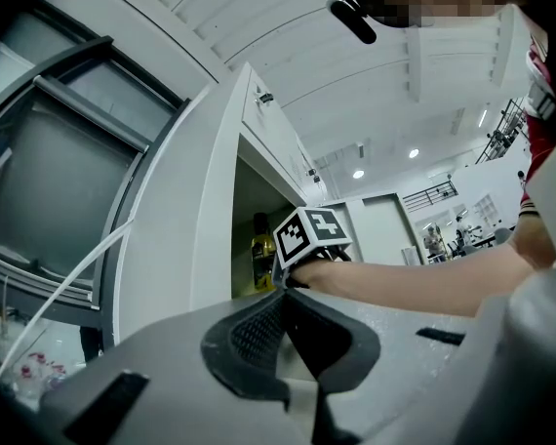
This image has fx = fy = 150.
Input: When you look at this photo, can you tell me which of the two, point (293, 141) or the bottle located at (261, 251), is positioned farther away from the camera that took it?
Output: point (293, 141)
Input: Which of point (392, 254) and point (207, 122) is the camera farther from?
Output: point (392, 254)
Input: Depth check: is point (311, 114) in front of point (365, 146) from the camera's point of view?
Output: Yes.
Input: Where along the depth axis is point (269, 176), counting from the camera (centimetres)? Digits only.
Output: 26
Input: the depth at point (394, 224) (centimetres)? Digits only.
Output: 31
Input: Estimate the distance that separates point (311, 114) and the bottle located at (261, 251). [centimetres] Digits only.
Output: 184
